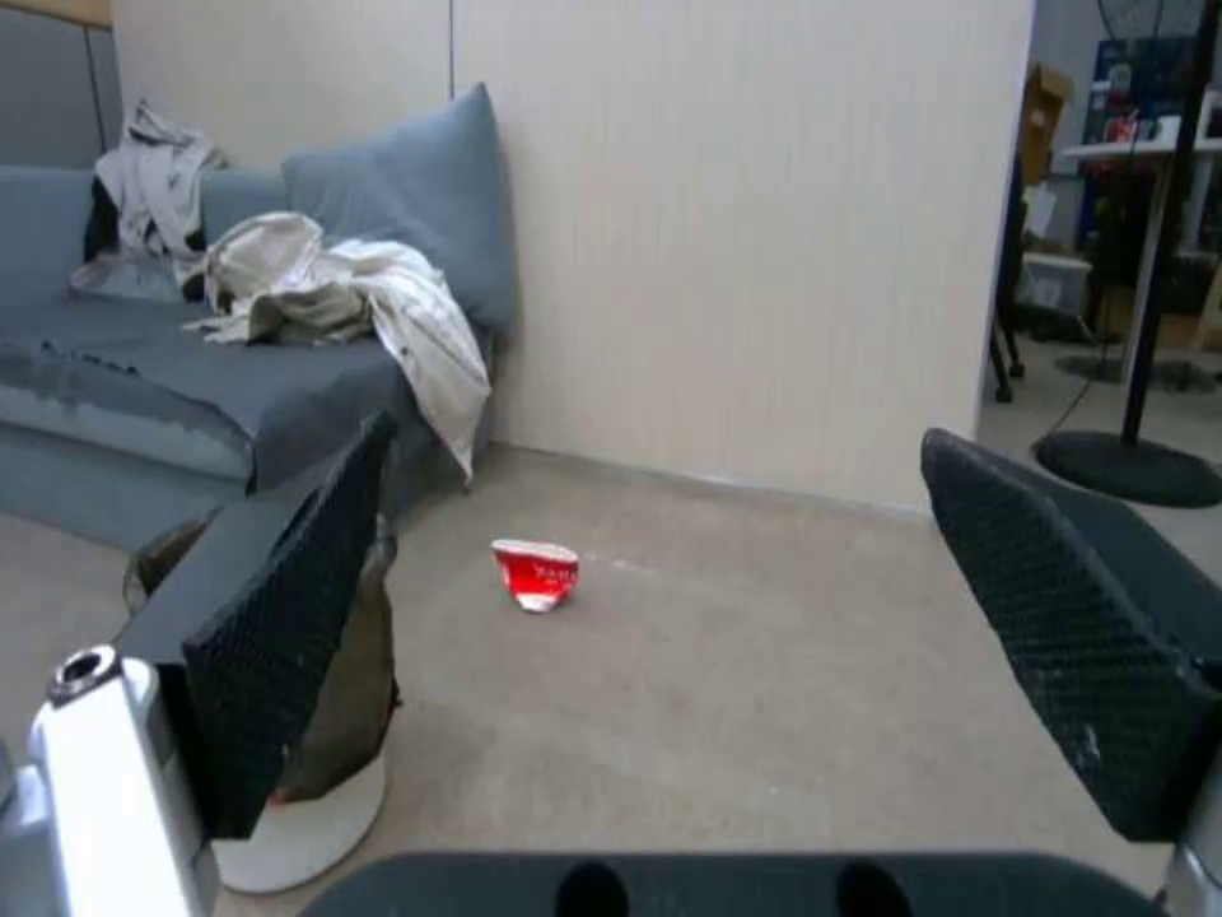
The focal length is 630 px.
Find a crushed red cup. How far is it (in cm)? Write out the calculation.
Position in the image: (536, 575)
Edge pixels: (502, 576), (578, 576)
Apparent span = 578 - 502 = 76 px
True span ≈ 13.3 cm
Depth = focal length · true span / apparent span = 630 · 13.3 / 76 = 110.2 cm
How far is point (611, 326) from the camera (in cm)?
157.0
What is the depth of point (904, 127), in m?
1.274
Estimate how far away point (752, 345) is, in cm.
146.5
